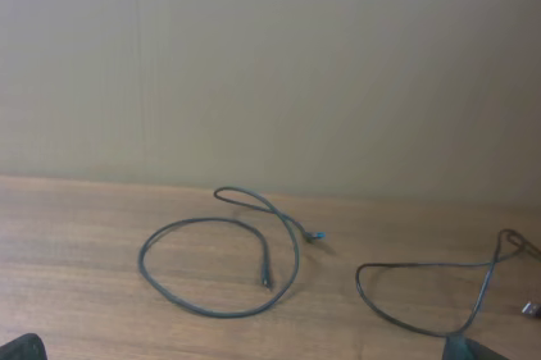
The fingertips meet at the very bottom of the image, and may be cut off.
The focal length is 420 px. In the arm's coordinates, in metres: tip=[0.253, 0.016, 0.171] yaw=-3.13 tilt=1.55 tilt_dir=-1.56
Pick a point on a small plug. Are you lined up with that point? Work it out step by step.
Small plug: at (537, 310)
Going straight down, the gripper lands: below the image
Error right in the image ≈ 0.279 m
Error up in the image ≈ 0.241 m
Image right, in the arm's axes = (cos(yaw), sin(yaw)) = (cos(-3.13), sin(-3.13)) = (-1.000, -0.012)
Image up, in the arm's axes = (-sin(yaw), cos(yaw)) = (0.012, -1.000)
Move = error right * image right + error up * image up = 0.279 * (-1.000, -0.012) + 0.241 * (0.012, -1.000) = (-0.276, -0.244) m
Target = tip + move = (0.253, 0.016) + (-0.276, -0.244) = (-0.023, -0.228) m
Distance to move = sqrt((-0.276)^2 + (-0.244)^2) = 0.368 m
Lined up (within 0.02 m)? 0.368 >= 0.02, so no
